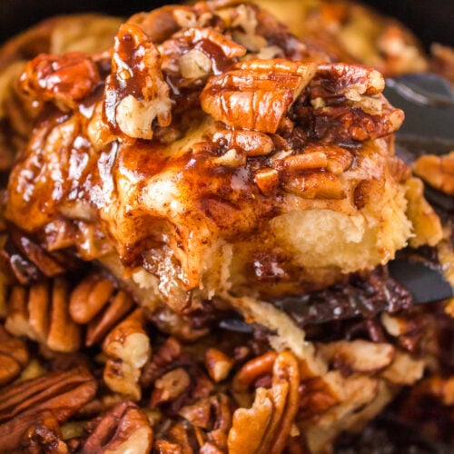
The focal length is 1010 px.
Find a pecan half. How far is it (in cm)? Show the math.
Pixel: (256, 93)
Opposite edges: (203, 109), (313, 74)
Size in pixels = sqrt((313 - 203)^2 + (109 - 74)^2) = 115 px
Actual size ≈ 2.1 cm
Distance = focal length * actual size / size in pixels = 1010 * 2.1 / 115 = 18.4 cm
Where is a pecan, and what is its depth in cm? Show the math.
Pixel: (136, 85)
Opposite edges: (132, 24), (140, 138)
Size in pixels = sqrt((140 - 132)^2 + (138 - 24)^2) = 114 px
Actual size ≈ 2.2 cm
Distance = focal length * actual size / size in pixels = 1010 * 2.2 / 114 = 19.5 cm
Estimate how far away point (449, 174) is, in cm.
21.9
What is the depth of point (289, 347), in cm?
20.9
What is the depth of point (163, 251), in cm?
19.7
